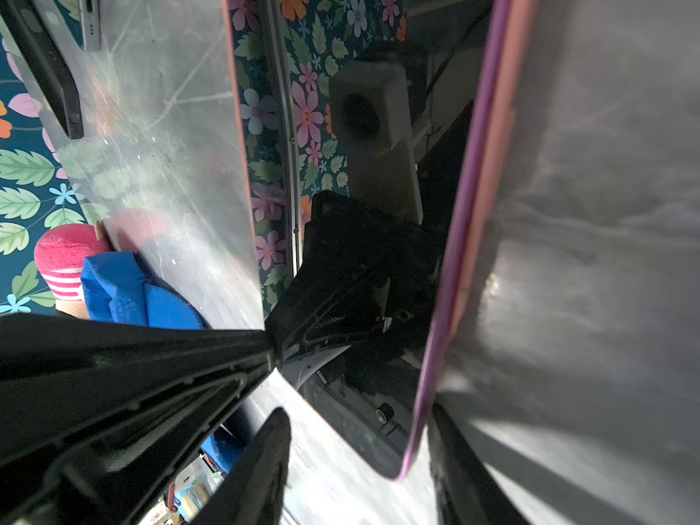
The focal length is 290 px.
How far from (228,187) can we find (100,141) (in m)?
0.205

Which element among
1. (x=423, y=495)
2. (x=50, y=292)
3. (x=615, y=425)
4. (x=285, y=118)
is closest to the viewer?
(x=615, y=425)

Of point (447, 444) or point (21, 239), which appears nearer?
point (447, 444)

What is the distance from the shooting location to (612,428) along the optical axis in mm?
64

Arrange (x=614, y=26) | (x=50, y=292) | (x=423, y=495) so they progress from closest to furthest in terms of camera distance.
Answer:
(x=614, y=26), (x=423, y=495), (x=50, y=292)

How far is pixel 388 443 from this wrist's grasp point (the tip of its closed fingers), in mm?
14

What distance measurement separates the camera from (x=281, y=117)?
0.086 m

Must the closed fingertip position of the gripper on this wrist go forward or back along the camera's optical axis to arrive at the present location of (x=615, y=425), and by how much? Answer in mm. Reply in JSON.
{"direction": "back", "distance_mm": 33}

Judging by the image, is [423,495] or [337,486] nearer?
[423,495]

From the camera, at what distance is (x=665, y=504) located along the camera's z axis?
0.203 ft

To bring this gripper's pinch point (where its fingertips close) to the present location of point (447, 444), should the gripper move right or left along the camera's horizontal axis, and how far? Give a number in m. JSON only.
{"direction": "right", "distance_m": 0.024}

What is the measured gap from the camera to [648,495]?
2.50 inches

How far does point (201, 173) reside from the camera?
144mm

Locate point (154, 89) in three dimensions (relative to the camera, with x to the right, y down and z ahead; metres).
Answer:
(-0.096, -0.080, 0.144)

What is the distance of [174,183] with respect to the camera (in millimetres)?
172

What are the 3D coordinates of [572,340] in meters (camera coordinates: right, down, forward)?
(0.048, 0.016, 0.063)

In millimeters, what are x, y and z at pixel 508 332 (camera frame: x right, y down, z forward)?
(39, 16, 71)

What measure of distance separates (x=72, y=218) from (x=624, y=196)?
27.99 inches

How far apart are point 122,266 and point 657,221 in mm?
374

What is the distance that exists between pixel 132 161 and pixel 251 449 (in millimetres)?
218

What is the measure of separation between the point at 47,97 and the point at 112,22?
0.189 m

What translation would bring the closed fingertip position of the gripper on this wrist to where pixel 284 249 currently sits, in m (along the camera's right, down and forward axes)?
(-0.024, -0.052, 0.009)

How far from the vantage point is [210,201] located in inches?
5.89

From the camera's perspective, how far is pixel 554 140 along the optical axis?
5.2cm

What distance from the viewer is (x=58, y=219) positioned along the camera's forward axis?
507mm

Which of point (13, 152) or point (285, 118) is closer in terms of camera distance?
point (285, 118)

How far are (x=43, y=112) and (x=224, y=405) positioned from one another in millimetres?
529
